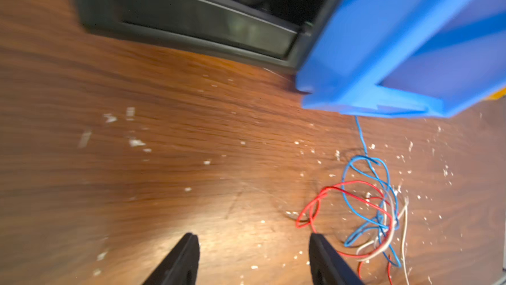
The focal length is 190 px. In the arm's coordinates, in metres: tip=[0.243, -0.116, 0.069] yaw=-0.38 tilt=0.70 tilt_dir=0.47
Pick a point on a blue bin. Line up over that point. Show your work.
Blue bin: at (381, 66)
Where the gripper would land: (217, 205)
Error right in the picture ≈ 0.057 m
Error up in the picture ≈ 0.079 m
Picture right, in the arm's axes = (cos(yaw), sin(yaw)) = (cos(-0.38), sin(-0.38)) = (0.929, -0.371)
Picture up, in the arm's axes = (-sin(yaw), cos(yaw)) = (0.371, 0.929)
Move = error right · picture right + error up · picture up = 0.057 · (0.929, -0.371) + 0.079 · (0.371, 0.929) = (0.082, 0.052) m
New position = tip + move = (0.243, -0.116) + (0.082, 0.052) = (0.325, -0.064) m
Distance to move = √(0.082² + 0.052²) = 0.097 m
Lined up before the move (within 0.02 m)? 0.097 ≥ 0.02, so no
